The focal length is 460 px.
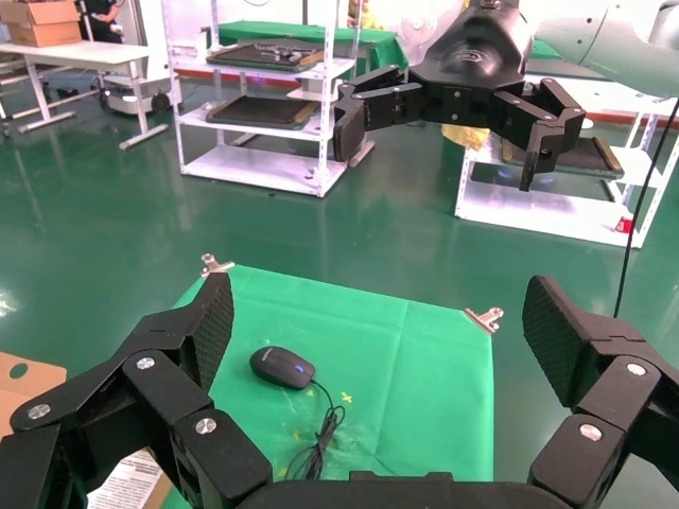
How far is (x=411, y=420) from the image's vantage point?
2.244ft

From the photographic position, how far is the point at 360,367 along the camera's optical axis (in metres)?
0.772

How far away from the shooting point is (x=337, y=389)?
73.2 cm

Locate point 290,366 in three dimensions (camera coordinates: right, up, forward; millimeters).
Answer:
(-75, -172, 710)

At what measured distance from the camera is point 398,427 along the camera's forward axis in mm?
673

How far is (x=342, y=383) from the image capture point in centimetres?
74.1

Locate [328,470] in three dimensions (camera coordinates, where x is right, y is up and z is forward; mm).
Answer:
(-15, -287, 609)

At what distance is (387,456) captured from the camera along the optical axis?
63.2 cm

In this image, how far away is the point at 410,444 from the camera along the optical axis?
64.8 centimetres

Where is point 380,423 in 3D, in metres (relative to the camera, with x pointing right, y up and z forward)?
(0.061, -0.250, 0.677)

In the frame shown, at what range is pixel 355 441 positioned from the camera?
0.649 m

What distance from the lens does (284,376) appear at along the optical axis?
702 mm
